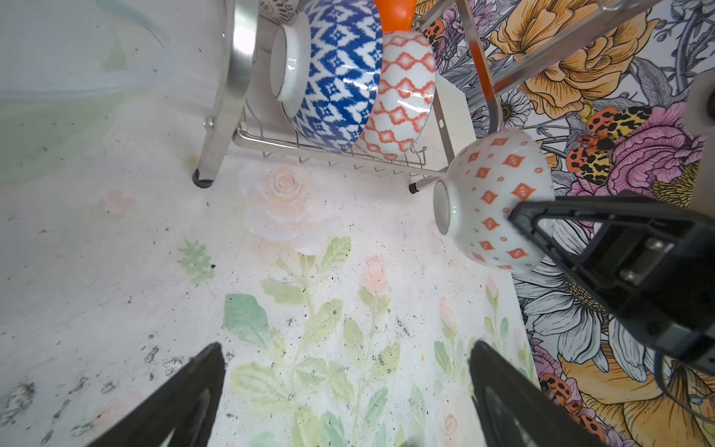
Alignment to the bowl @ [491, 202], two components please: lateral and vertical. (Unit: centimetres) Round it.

The offset is 11 centimeters right and 1 centimeter up.

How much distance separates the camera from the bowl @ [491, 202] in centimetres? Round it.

Somewhere near 18 centimeters.

